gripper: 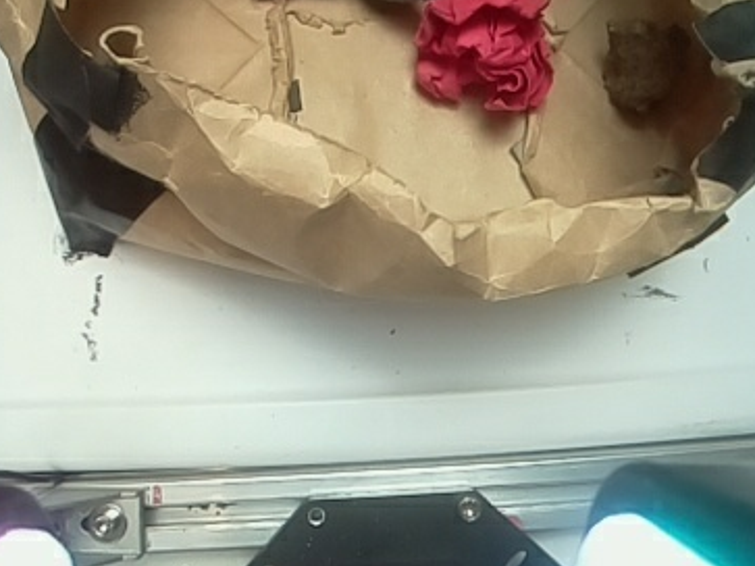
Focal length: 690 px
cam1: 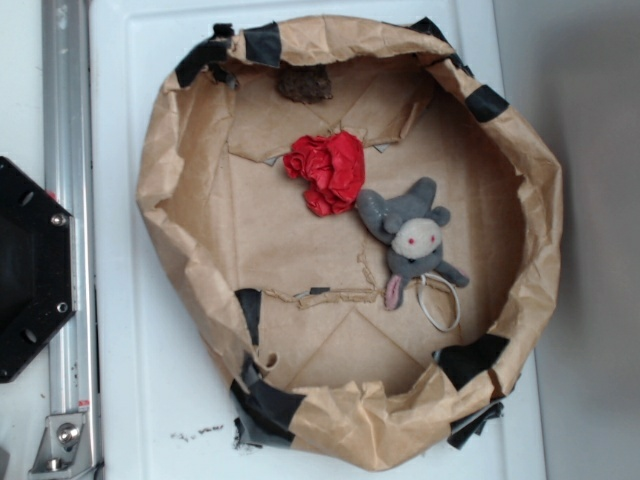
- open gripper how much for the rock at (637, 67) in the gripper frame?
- 28 millimeters
